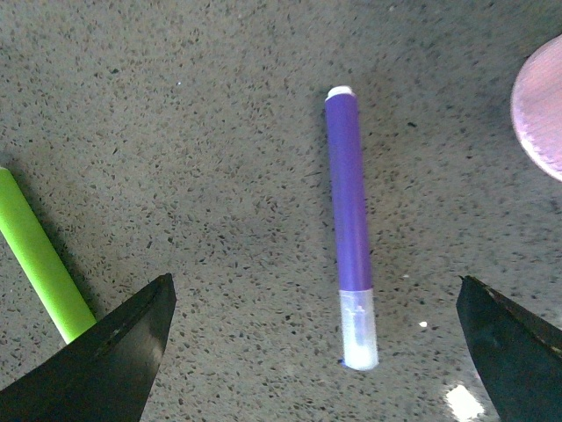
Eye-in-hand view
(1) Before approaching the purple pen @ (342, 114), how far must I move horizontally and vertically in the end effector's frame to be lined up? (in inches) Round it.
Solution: right: 1 in and up: 1 in
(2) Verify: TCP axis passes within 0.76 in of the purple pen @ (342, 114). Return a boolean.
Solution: false
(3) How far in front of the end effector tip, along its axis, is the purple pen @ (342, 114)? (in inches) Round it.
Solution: 4 in
